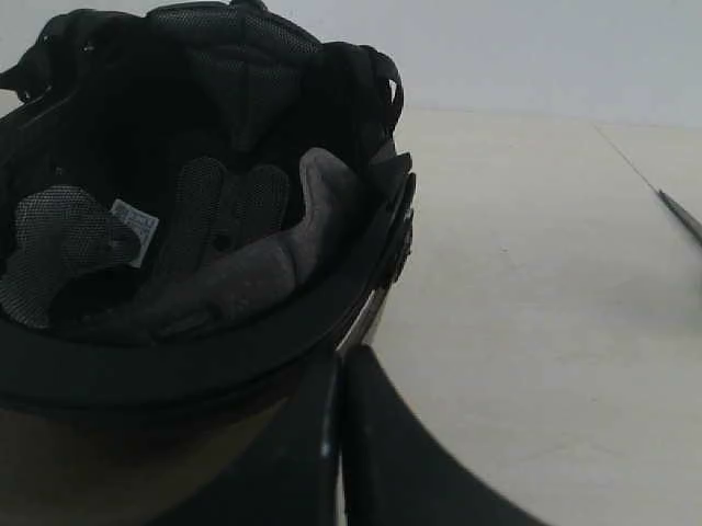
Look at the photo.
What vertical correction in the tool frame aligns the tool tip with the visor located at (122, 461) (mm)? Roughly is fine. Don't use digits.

down: one hundred twenty-four millimetres

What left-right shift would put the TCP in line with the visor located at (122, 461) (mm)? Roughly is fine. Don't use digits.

left: one hundred ten millimetres

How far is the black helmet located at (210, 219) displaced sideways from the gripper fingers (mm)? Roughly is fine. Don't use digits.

left: ninety-one millimetres

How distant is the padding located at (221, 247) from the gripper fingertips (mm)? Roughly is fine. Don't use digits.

two hundred fifty-five millimetres

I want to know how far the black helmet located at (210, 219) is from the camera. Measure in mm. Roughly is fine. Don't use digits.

three hundred sixty-five millimetres

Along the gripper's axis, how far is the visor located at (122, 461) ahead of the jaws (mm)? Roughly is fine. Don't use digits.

one hundred fourteen millimetres

